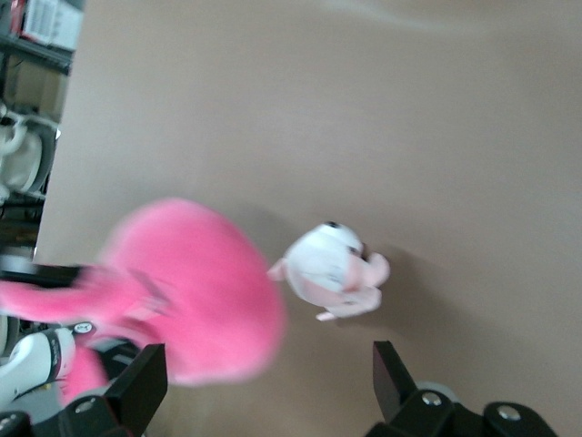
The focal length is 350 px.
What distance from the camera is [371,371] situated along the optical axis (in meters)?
0.572

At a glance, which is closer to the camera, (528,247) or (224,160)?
(528,247)

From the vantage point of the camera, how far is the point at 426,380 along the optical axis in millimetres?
524

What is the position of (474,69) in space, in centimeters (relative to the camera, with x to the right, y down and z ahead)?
(25.8, -21.4, 49.7)

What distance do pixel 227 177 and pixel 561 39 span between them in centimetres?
59.4

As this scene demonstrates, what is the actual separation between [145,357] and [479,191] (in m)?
0.488

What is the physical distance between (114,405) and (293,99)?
0.632 meters

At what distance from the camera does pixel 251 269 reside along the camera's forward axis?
381 millimetres

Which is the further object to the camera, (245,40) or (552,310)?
(245,40)

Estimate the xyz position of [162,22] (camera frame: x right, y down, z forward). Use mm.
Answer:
(-343, -518, 915)

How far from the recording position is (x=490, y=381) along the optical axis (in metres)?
0.477

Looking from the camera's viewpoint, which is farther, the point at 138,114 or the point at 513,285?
the point at 138,114

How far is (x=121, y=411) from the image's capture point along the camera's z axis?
0.112 meters

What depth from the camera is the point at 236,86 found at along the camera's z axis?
75.6 centimetres

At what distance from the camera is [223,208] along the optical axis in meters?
0.769

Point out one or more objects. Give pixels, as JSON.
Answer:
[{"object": "toy", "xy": [191, 291]}]

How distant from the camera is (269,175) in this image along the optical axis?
0.699 meters

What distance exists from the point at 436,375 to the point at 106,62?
119.5 centimetres
